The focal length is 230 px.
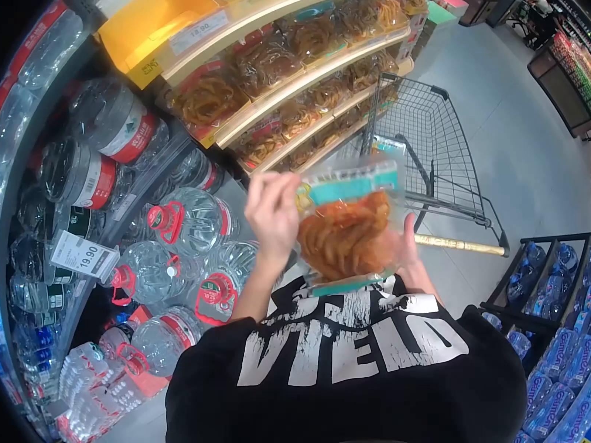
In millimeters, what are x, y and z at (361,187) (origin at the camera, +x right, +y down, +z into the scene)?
(86, -46, 291)

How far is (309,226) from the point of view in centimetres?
32.8

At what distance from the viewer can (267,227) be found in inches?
11.02

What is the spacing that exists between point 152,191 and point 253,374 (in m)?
0.566

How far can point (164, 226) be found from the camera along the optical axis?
1.787 feet

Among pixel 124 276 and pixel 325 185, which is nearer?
pixel 325 185

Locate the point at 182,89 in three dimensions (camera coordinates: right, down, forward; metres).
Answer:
(-0.281, -0.317, 0.433)

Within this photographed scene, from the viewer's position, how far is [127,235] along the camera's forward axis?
2.684ft

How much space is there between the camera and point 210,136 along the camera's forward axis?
55.4 centimetres

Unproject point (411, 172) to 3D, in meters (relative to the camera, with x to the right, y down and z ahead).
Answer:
(0.581, -0.254, 1.037)

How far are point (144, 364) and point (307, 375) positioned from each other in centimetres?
68.9

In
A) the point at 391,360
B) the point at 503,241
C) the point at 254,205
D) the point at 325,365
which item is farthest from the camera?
the point at 503,241

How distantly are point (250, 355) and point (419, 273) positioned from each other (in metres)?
0.327

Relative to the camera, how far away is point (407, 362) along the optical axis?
0.601 ft

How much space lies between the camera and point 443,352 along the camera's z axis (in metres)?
0.182

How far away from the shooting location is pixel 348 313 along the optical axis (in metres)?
0.328

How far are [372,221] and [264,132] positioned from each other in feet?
2.150

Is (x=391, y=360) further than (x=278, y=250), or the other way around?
(x=278, y=250)

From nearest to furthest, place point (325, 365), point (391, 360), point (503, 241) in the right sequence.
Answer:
point (391, 360), point (325, 365), point (503, 241)

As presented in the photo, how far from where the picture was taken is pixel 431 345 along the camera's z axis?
0.200 metres

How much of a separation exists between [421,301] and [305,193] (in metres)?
0.248

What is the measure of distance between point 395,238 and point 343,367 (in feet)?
0.843

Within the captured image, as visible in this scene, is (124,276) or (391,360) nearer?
(391,360)
